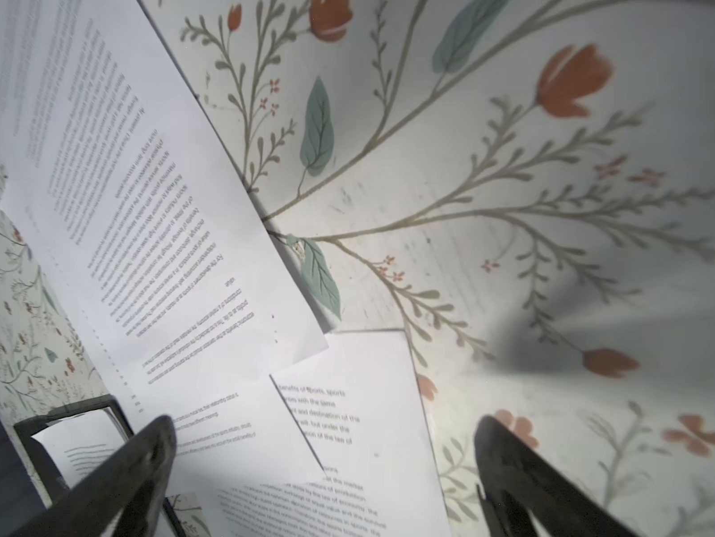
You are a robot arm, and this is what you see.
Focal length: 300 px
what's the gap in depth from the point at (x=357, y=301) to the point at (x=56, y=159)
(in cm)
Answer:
The gap is 6.5 cm.
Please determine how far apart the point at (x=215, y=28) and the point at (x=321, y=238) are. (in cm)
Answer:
Around 9.1 cm, point to point.
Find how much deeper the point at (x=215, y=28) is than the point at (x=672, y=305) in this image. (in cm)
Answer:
Approximately 2.8 cm.
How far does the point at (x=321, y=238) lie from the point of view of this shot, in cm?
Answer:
Close to 12.4 cm.
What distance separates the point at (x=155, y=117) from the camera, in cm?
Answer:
Its depth is about 14.2 cm.
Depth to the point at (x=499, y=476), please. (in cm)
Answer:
9.0 cm, roughly.
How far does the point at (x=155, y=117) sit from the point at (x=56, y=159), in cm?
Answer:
Straight line: 12.1 cm.
